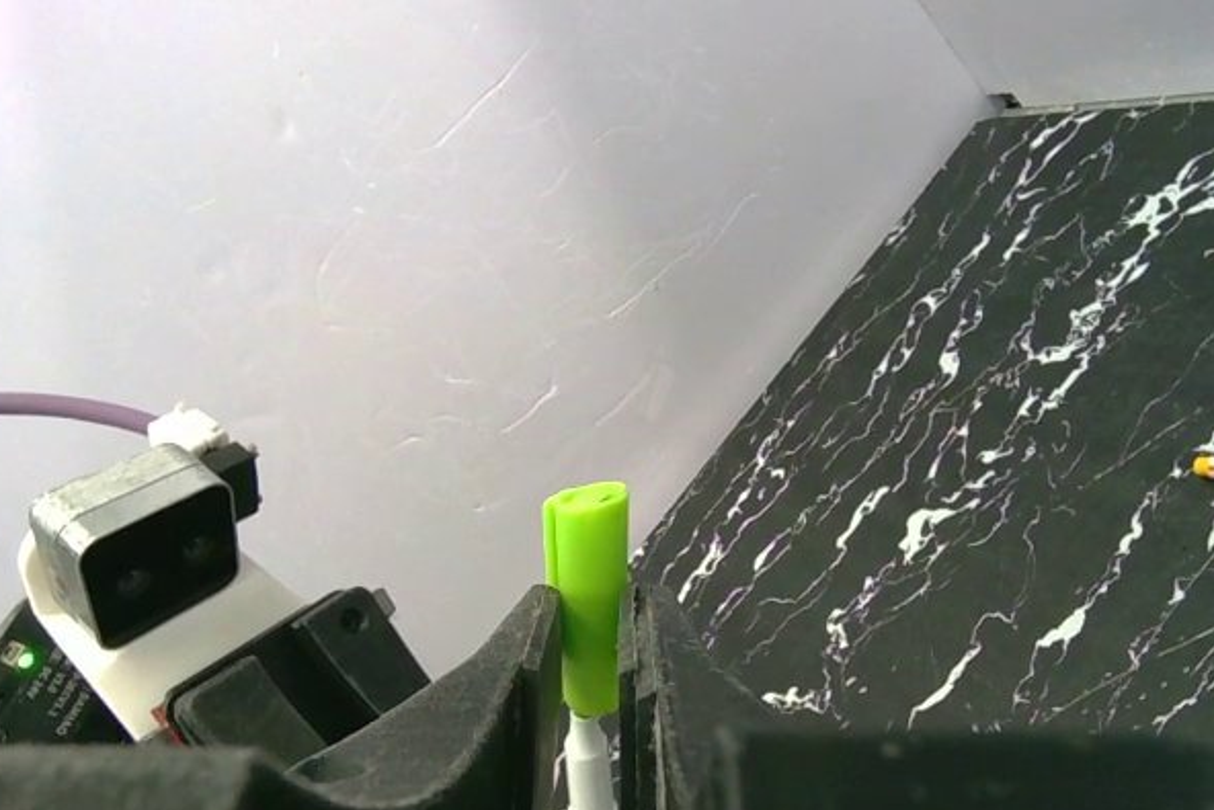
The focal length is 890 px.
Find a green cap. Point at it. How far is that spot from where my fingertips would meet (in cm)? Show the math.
Where the fingertips would meet: at (593, 604), depth ≈ 14.9 cm
Green cap: at (585, 511), depth ≈ 13.6 cm
Forward = object depth - fingertip depth = 13.6 - 14.9 = -1.3 cm
Right of the fingertips ≈ -0.1 cm
Down from the fingertips ≈ -1.6 cm
Straight-line distance = sqrt(forward^2 + right^2 + down^2) = sqrt((-1.3)^2 + (-0.1)^2 + (-1.6)^2) = 2.1 cm
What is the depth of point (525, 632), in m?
0.119
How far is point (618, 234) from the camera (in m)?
0.723
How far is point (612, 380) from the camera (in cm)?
76.1
